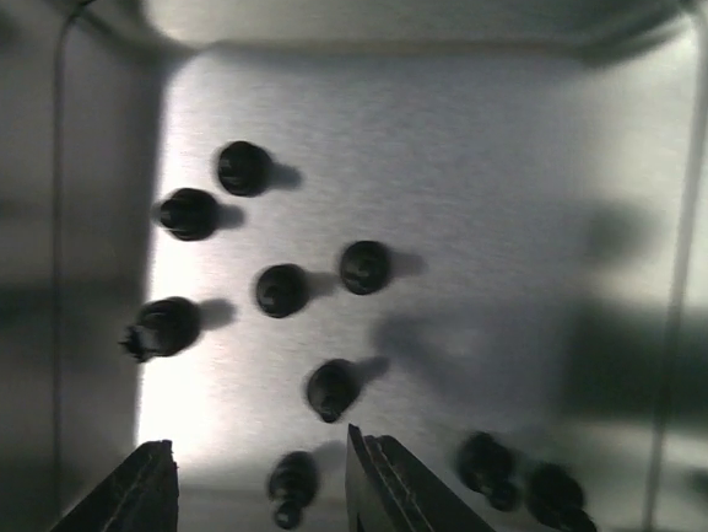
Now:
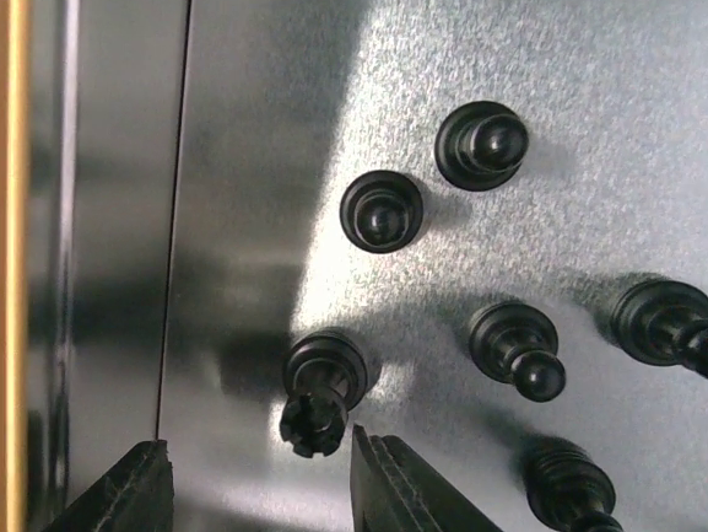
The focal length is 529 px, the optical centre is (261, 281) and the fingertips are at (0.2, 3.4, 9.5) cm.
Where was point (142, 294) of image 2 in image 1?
[38, 292]
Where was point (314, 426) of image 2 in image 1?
[144, 346]
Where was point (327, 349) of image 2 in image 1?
[164, 308]
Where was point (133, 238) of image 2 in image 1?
[26, 256]
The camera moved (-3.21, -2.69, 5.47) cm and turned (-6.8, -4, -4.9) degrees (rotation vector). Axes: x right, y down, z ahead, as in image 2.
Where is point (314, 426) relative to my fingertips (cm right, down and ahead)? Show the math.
Same point in image 1: (144, 346)
Lens distortion: small
Corrected for the turn = (144, 346) rotated by (6.8, 4, 4.9) degrees = (180, 274)
Shift in y = 274 - 426 = -152 px
Pixels from centre = 274 - 281 = -7 px
Depth = (focal length * move down - pixels from centre * move ahead) / shift = (529 * (-2.69) - (-7) * 5.47) / (-152) = (-1423.01 - (-38.29)) / (-152) = -1384.72 / (-152) = 9.1 cm
Right of the camera = (x - centre x) * depth / focal length = (314 - 261) * 9.1 / 529 = 0.9 cm
Down from the camera = (y - centre y) * depth / focal length = (426 - 281) * 9.1 / 529 = 2.5 cm
Offset = (right, down, depth) - fingertips = (0.9, 2.5, 9.1) - (0.2, 3.4, 9.5) = (0.7, -0.9, -0.4) cm
Between the fingers? yes
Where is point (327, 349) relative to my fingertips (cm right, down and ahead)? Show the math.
Same point in image 1: (164, 308)
Lens distortion: small
Corrected for the turn = (164, 308) rotated by (6.8, 4, 4.9) degrees = (202, 238)
Shift in x = 202 - 327 = -125 px
Pixels from centre = 202 - 261 = -59 px
Depth = (focal length * move right - pixels from centre * move ahead) / shift = (529 * (-3.21) - (-59) * 5.47) / (-125) = (-1698.09 - (-322.73)) / (-125) = -1375.36 / (-125) = 11.0 cm
Right of the camera = (x - centre x) * depth / focal length = (327 - 261) * 11.0 / 529 = 1.4 cm
Down from the camera = (y - centre y) * depth / focal length = (349 - 281) * 11.0 / 529 = 1.4 cm
Offset = (right, down, depth) - fingertips = (1.4, 1.4, 11.0) - (0.2, 3.4, 9.5) = (1.2, -2.0, 1.5) cm
Between the fingers? no
